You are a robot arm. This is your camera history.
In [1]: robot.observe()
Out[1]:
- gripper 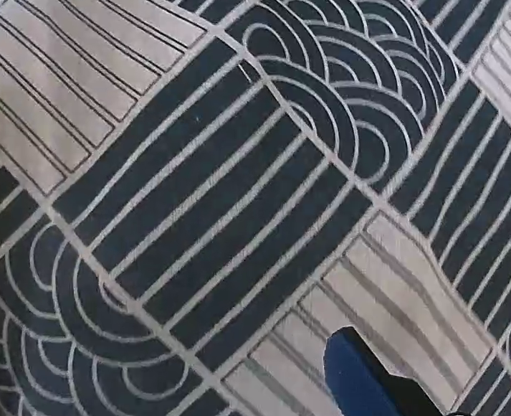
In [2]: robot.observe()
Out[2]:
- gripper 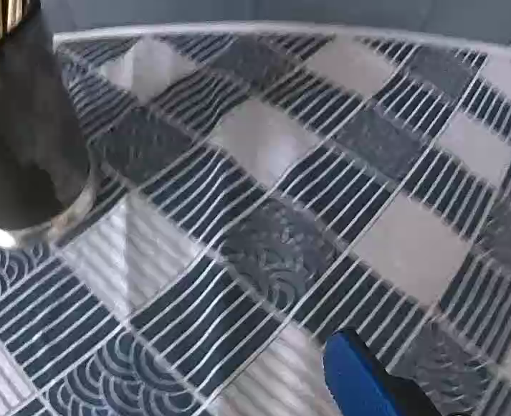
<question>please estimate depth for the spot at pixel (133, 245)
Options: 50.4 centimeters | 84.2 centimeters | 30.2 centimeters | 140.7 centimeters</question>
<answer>30.2 centimeters</answer>
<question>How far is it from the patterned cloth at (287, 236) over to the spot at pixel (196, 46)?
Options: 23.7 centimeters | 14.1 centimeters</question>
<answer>23.7 centimeters</answer>
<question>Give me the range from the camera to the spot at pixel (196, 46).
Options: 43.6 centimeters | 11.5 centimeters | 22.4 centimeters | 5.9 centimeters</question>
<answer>43.6 centimeters</answer>
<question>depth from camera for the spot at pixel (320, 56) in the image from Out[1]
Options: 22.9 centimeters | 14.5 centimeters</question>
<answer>14.5 centimeters</answer>
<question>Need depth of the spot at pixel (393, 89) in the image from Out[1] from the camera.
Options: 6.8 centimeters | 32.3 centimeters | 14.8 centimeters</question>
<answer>14.8 centimeters</answer>
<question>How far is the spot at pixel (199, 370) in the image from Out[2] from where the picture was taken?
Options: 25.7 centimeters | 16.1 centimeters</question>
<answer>25.7 centimeters</answer>
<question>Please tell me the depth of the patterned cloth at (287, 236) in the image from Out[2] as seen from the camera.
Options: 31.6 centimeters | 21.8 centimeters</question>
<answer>31.6 centimeters</answer>
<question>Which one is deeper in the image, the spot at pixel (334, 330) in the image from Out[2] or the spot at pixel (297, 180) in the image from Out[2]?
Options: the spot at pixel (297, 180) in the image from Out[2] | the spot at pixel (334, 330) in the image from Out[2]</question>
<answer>the spot at pixel (297, 180) in the image from Out[2]</answer>
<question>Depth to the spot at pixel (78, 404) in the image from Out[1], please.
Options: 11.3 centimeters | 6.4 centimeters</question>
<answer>11.3 centimeters</answer>
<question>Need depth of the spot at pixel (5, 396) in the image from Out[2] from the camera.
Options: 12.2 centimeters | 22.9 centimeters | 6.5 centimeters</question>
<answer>22.9 centimeters</answer>
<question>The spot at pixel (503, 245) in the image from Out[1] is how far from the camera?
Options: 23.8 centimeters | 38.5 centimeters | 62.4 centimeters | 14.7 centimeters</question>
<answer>14.7 centimeters</answer>
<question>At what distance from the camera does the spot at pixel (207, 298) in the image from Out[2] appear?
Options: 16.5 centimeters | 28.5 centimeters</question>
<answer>28.5 centimeters</answer>
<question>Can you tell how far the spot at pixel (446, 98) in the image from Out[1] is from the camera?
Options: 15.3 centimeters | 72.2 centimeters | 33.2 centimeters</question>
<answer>15.3 centimeters</answer>
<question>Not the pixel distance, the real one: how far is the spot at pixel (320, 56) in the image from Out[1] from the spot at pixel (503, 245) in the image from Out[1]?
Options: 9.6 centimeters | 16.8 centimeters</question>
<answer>9.6 centimeters</answer>
